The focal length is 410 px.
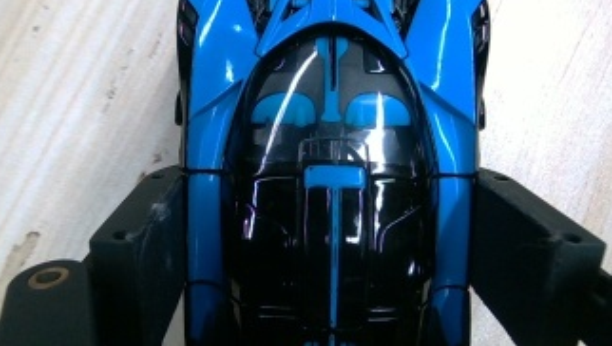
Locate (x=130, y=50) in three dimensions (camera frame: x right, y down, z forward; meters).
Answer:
(-0.056, -0.039, 0.127)

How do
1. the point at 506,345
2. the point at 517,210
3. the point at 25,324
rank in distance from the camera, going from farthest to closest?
the point at 506,345 > the point at 517,210 > the point at 25,324

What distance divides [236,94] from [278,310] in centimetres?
4.1

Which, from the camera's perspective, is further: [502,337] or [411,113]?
[502,337]

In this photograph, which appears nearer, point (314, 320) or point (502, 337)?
point (314, 320)

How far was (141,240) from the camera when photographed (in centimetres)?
6.3

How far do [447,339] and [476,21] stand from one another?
0.06 metres

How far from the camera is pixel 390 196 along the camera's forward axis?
3.04 inches

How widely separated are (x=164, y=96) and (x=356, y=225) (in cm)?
8.1

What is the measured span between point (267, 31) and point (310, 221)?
3.8cm

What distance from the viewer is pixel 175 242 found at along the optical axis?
0.249 ft

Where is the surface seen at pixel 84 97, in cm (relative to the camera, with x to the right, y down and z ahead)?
(-7.0, -2.4, 12.6)

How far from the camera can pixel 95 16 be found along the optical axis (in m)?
0.13

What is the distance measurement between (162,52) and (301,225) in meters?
0.08

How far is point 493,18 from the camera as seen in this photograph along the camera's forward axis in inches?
5.02

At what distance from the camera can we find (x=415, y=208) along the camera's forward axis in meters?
0.08

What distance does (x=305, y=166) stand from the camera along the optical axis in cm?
7.5

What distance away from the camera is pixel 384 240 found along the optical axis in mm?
76

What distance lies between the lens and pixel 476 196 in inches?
3.26

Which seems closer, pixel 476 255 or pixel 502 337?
pixel 476 255

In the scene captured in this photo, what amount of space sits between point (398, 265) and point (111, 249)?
0.05 m

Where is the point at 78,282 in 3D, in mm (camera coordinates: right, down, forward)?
(-33, 16, 59)

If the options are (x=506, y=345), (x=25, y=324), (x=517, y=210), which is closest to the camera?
(x=25, y=324)
